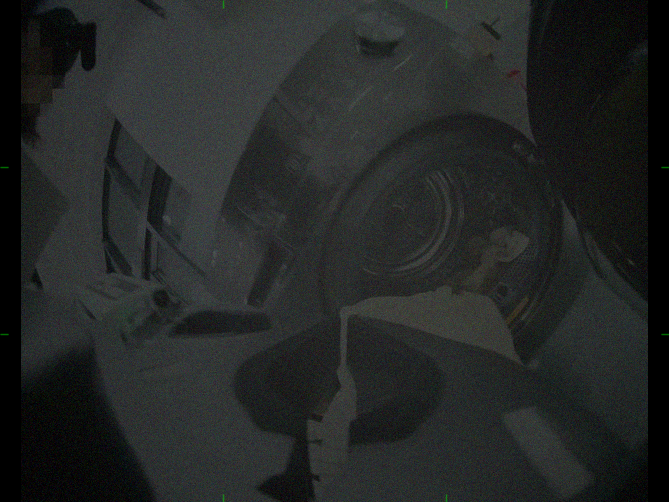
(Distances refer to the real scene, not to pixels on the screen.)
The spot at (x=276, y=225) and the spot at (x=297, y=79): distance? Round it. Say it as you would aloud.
eighteen centimetres
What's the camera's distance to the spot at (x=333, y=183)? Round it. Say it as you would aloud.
seventeen centimetres
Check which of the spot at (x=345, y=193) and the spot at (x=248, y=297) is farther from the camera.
the spot at (x=248, y=297)
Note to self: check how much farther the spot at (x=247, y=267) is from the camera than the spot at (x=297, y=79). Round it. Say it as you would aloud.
ten centimetres
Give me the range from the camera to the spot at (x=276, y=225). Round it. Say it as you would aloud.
twenty centimetres
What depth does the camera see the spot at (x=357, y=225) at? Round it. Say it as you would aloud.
nineteen centimetres
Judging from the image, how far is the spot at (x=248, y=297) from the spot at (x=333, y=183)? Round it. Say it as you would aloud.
twenty-two centimetres
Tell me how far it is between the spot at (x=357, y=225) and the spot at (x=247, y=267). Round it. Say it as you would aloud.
seventeen centimetres
